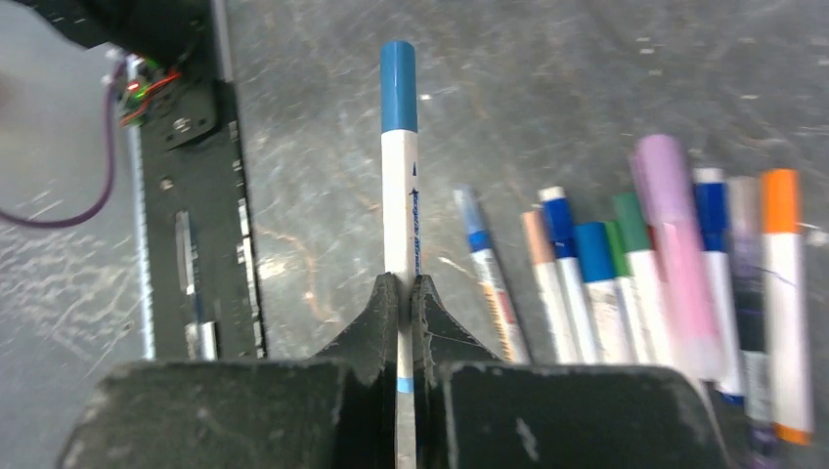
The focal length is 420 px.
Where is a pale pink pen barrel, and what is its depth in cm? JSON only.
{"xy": [663, 180], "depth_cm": 20.4}
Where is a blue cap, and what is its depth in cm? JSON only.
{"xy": [591, 234], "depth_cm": 22.0}
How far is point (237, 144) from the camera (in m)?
0.349
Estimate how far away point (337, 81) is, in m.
0.315
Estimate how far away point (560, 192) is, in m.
0.233
